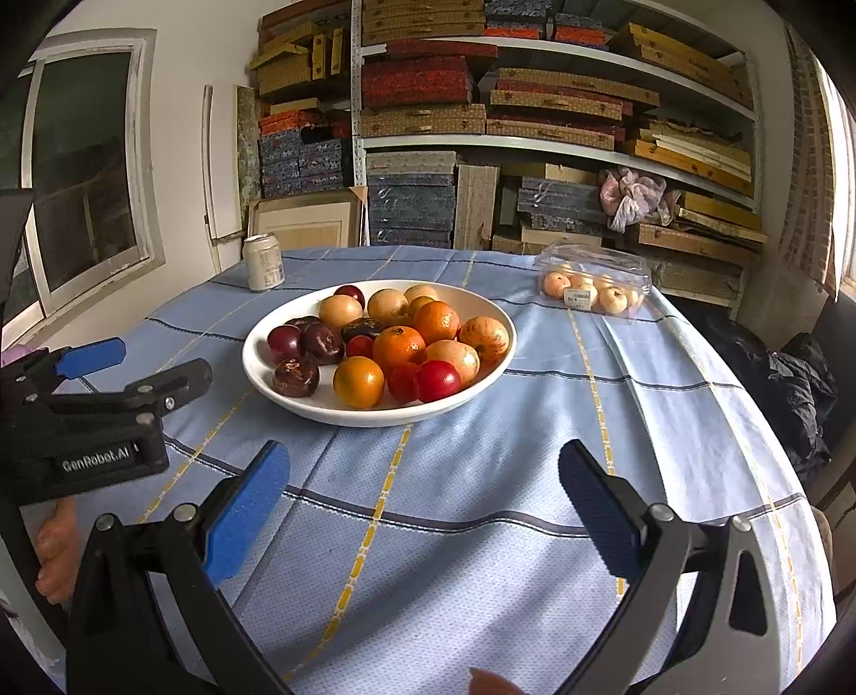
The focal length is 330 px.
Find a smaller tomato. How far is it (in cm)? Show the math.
Location: (435, 379)
Endpoints: (415, 384), (458, 374)
Size in pixels = sqrt((458 - 415)**2 + (384 - 374)**2) = 44 px
Actual size ~ 3.0 cm
Distance from the camera = focal length * actual size / size in pixels = 330 * 3.0 / 44 = 22.5 cm
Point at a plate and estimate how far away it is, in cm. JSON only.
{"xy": [381, 416], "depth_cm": 19.9}
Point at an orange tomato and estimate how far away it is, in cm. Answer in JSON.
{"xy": [438, 322], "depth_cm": 28.9}
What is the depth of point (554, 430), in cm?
23.3
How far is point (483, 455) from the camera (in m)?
0.218
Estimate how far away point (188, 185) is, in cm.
105.9
